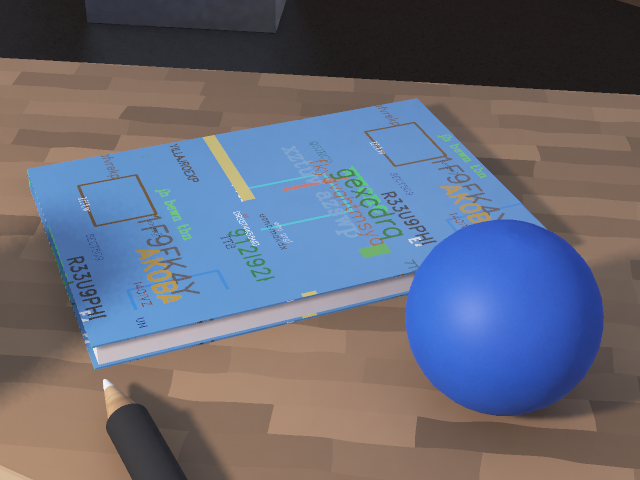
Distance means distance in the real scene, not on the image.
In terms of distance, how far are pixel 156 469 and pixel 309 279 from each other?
0.403 feet

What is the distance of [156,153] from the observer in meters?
0.56

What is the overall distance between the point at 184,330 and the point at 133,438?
0.07 meters

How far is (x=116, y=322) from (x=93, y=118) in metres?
0.19

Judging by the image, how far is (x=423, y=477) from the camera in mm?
401

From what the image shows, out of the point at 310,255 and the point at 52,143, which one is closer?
the point at 310,255

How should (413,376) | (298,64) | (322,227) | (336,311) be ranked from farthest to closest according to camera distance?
1. (298,64)
2. (322,227)
3. (336,311)
4. (413,376)

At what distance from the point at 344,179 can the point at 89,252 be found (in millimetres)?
126

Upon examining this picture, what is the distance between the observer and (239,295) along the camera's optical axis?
465mm

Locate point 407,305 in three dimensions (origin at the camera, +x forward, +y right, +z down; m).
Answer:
(0.415, 0.032, 0.024)

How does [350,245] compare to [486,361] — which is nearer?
[486,361]

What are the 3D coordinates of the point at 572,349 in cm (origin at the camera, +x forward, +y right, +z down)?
(38.9, 8.6, 3.7)

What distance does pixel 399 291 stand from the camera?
486mm

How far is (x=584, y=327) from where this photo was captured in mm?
391

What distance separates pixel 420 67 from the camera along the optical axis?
9.022 feet

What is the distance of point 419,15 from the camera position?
9.849ft

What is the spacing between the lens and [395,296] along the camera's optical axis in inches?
19.08
